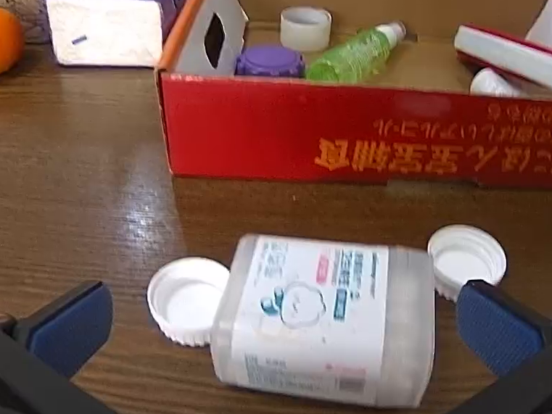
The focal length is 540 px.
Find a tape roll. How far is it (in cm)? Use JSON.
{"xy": [305, 29], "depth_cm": 45.3}
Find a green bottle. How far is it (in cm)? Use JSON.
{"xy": [358, 53], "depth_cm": 40.2}
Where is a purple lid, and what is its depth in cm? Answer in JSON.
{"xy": [269, 64], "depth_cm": 40.6}
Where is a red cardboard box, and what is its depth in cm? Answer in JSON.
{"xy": [405, 143], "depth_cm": 30.3}
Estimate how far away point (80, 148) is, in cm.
34.4
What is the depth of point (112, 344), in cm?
22.6
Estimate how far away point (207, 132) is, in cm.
30.1
